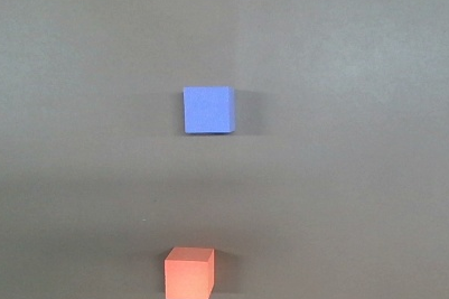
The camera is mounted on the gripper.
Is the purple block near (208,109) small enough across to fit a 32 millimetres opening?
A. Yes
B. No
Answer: B
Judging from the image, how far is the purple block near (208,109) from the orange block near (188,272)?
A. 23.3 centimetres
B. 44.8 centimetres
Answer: A
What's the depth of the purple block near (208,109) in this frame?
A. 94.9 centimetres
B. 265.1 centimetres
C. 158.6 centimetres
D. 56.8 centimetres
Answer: D
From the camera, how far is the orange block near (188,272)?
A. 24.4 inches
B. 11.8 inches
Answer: A
